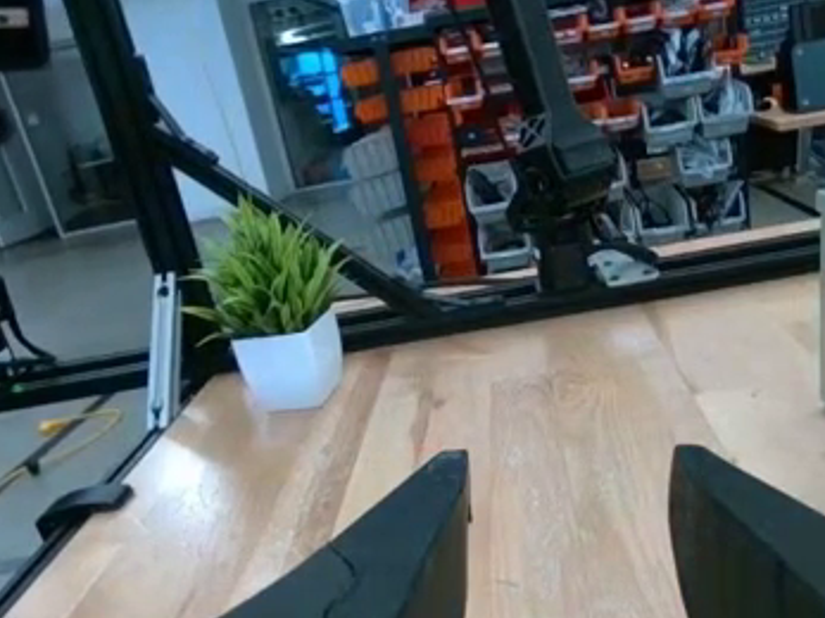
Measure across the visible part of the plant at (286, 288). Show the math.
Physical size ≈ 10.0 cm
Edge pixels: (204, 265), (332, 302)
Size in pixels = sqrt((332 - 204)^2 + (302 - 265)^2) = 133 px
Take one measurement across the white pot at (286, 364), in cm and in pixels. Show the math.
Physical size ≈ 7.9 cm
Edge pixels: (245, 383), (340, 352)
Size in pixels = sqrt((340 - 245)^2 + (383 - 352)^2) = 100 px
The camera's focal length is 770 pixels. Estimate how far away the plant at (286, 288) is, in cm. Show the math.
Distance = focal length * physical size / size in pixels = 770 * 10.0 / 133 = 57.9 cm
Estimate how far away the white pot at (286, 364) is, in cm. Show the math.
Distance = focal length * physical size / size in pixels = 770 * 7.9 / 100 = 60.8 cm
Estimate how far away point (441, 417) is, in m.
0.564
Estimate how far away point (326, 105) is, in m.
4.448
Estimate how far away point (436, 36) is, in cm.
232.4
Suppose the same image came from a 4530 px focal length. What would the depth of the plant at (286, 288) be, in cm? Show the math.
Distance = focal length * physical size / size in pixels = 4530 * 10.0 / 133 = 340.6 cm
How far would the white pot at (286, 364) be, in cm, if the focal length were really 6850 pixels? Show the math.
Distance = focal length * physical size / size in pixels = 6850 * 7.9 / 100 = 541.1 cm
